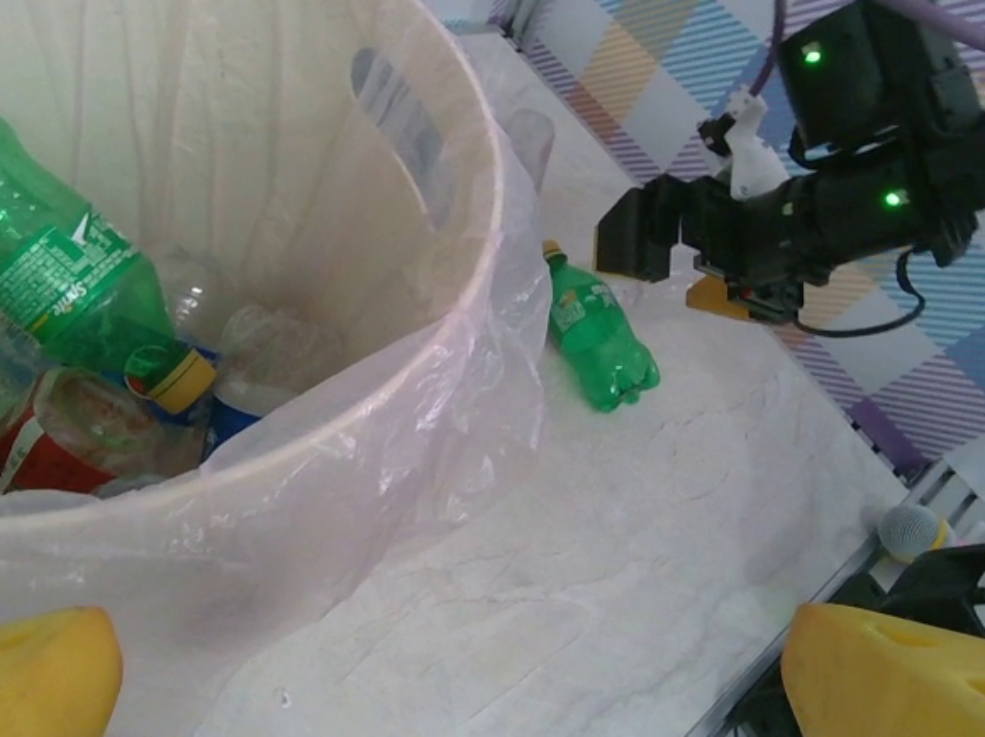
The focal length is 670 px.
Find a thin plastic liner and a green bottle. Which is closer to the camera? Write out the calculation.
Thin plastic liner: at (297, 131), depth ≈ 30.7 cm
Green bottle: at (614, 365), depth ≈ 52.9 cm
Comparison: 30.7 < 52.9
Closer to the camera: thin plastic liner
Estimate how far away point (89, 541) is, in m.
0.114
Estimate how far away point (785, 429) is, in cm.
63.1
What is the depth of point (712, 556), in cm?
52.6
